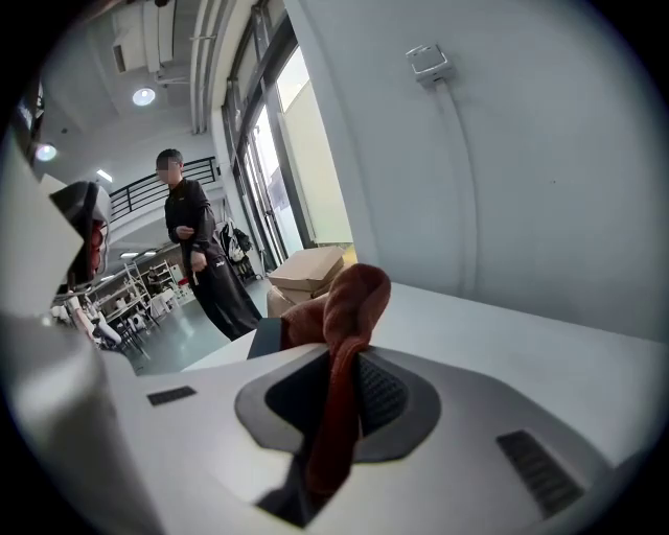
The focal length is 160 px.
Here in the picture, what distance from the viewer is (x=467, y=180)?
9.58 inches

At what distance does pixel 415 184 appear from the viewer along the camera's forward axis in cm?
33.2

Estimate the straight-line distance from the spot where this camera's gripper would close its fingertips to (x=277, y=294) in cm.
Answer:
56.3

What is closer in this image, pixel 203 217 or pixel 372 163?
pixel 372 163

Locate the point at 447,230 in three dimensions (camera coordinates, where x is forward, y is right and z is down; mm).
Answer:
(322, 260, -86)

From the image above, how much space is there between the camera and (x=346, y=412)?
0.084m

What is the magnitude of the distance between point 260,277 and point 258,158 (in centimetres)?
230.6

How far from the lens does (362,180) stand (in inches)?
16.65

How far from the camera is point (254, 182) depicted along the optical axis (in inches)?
73.02

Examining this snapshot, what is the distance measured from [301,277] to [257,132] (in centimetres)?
217.8

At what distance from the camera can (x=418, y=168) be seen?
0.310 m

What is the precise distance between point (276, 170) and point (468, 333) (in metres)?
1.816

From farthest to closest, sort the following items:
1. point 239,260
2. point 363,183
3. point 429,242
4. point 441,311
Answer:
1. point 239,260
2. point 363,183
3. point 429,242
4. point 441,311

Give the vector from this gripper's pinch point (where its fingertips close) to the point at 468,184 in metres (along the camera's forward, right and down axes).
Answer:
(0.139, 0.277, -0.222)

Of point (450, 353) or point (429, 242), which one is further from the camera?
point (429, 242)

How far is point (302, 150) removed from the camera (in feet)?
3.476

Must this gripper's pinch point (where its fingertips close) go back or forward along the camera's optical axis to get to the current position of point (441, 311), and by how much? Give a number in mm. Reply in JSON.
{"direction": "forward", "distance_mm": 144}

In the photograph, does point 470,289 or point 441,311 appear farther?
point 470,289

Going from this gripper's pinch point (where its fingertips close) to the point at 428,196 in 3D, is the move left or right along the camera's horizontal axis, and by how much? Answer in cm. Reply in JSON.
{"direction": "right", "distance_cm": 22.1}

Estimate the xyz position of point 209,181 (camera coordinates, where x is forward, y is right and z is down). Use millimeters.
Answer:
(3137, -3337, -2233)

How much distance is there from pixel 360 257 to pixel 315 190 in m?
0.862

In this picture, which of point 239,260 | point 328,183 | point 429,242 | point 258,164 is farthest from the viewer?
point 239,260

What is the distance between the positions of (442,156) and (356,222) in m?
0.302

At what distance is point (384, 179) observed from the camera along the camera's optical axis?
38.1 cm

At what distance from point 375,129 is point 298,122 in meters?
1.061

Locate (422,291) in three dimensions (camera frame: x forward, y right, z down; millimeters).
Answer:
(323, 189, 54)

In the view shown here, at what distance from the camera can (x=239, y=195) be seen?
2845 millimetres
